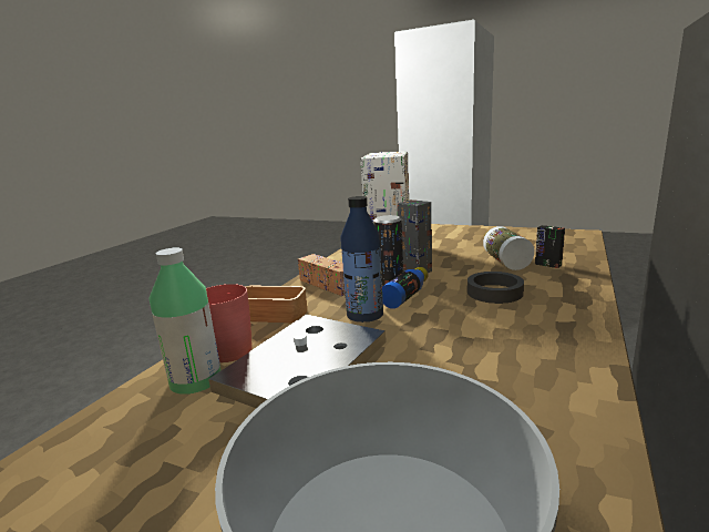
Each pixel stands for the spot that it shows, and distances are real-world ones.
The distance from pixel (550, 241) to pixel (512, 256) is 8 centimeters.
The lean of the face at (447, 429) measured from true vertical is 13°.
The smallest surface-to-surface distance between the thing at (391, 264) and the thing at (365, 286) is 9 centimeters.
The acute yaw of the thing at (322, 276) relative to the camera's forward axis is 41°.
